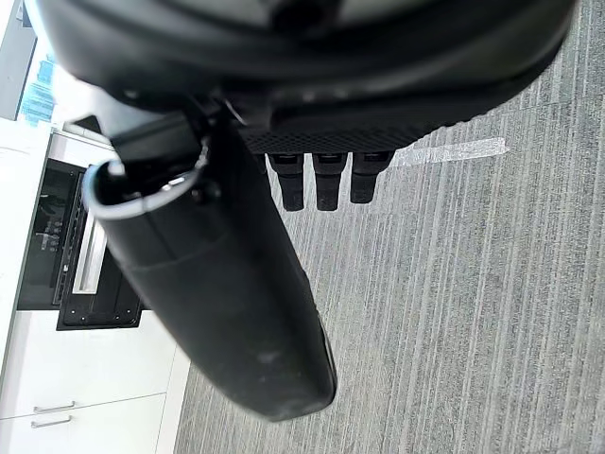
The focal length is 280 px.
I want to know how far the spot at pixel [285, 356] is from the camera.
Roughly 6.1 cm.
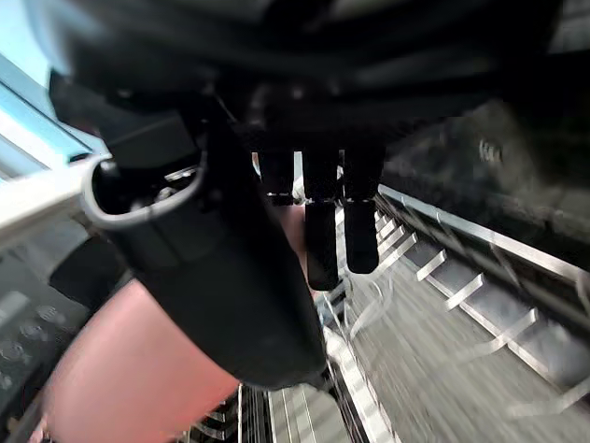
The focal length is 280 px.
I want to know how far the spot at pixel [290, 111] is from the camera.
Roughly 5.8 cm.
